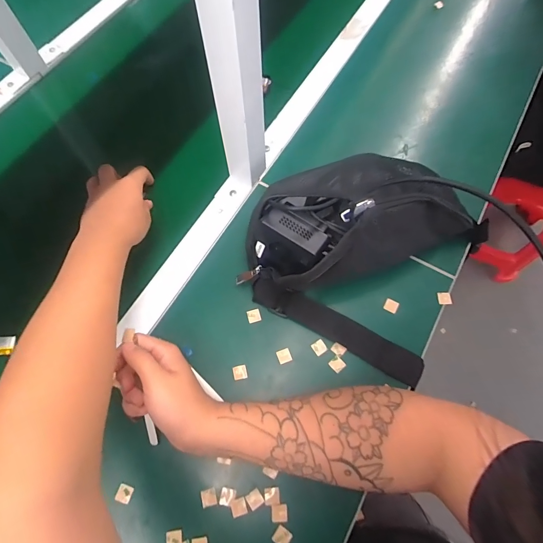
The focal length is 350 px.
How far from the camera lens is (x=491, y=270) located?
1232 mm

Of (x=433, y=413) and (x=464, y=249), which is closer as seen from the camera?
(x=433, y=413)

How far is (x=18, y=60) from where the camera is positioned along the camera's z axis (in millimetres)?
564

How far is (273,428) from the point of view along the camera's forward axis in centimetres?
32.7

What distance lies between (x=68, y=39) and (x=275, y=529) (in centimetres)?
81.9

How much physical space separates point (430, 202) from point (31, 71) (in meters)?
0.67

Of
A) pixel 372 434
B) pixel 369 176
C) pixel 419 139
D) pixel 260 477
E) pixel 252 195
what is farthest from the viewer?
pixel 419 139

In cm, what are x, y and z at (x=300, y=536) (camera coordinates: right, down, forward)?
(2.9, 26.7, 35.0)

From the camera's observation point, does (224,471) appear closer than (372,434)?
No

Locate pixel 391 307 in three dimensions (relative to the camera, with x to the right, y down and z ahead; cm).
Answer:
(15.1, 4.5, 43.6)

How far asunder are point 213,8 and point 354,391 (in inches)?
14.51

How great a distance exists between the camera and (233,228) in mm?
480

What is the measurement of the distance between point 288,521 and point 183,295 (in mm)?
273

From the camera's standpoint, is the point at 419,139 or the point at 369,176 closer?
the point at 369,176

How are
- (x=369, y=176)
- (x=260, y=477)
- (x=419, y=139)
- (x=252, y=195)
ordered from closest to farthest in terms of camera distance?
(x=260, y=477) < (x=369, y=176) < (x=252, y=195) < (x=419, y=139)

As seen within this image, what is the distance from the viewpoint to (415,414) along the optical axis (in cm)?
32.1

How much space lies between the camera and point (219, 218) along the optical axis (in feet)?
1.58

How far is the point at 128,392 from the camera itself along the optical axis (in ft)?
1.16

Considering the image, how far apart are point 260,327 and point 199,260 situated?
0.401 feet

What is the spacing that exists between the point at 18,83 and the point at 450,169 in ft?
3.57

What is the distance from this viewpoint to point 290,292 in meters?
0.44

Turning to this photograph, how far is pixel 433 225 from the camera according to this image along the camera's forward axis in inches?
17.42

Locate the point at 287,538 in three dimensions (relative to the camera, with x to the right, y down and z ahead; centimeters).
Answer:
(1.6, 26.9, 34.9)
